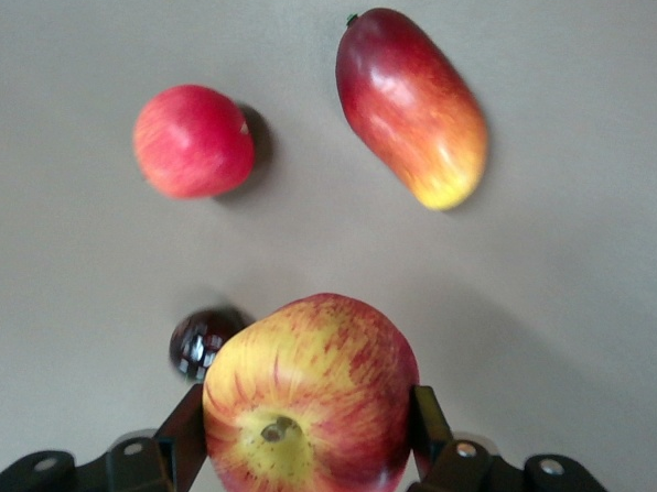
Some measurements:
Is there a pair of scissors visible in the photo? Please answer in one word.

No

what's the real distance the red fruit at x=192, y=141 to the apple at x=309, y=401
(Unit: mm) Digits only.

201

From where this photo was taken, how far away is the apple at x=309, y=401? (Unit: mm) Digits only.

118

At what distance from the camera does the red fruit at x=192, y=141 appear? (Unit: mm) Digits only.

268

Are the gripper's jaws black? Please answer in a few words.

Yes, they are black.

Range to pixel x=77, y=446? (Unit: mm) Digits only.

472

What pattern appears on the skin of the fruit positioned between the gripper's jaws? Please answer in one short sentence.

It has red streaks over a yellow base.

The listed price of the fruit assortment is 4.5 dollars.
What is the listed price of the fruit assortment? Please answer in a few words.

4.5 dollars

